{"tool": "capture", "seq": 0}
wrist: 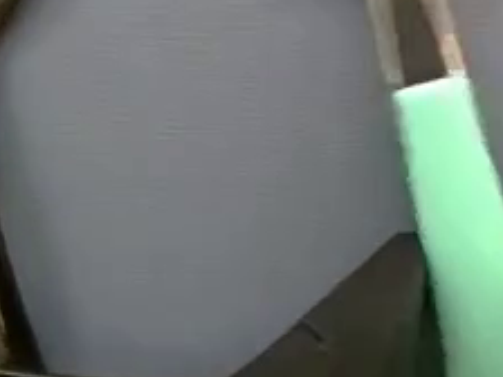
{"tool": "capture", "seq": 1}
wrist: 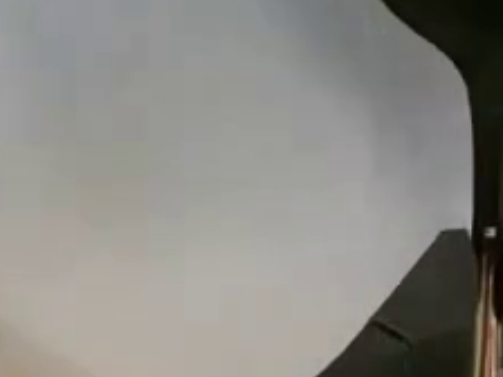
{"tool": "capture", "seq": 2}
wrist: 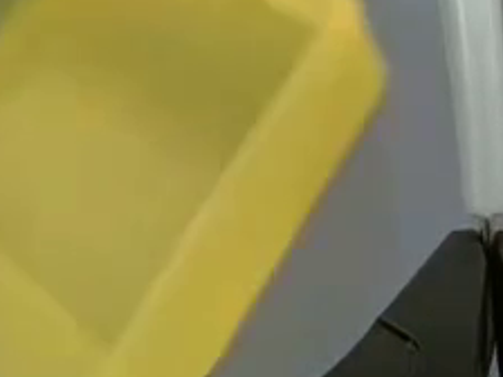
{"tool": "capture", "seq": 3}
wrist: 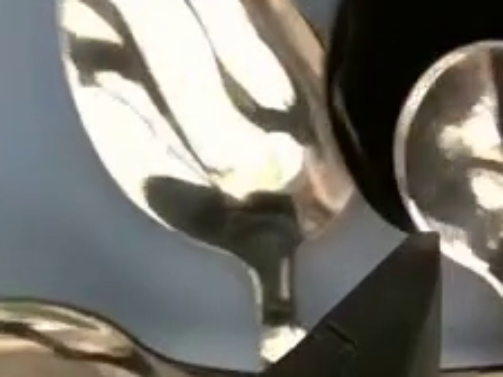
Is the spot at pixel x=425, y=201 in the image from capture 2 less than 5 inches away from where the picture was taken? no
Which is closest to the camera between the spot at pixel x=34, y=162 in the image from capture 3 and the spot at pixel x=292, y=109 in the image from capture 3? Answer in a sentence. The spot at pixel x=292, y=109 in the image from capture 3 sits closer.
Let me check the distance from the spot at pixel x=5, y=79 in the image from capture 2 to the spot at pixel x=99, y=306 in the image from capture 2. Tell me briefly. Looks like 6.1 inches.
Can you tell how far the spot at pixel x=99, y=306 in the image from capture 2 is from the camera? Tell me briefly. Somewhere near 13.8 inches.
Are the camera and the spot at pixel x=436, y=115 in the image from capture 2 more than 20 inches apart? no
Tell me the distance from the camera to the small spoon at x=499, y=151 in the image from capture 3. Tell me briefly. Roughly 4.0 inches.
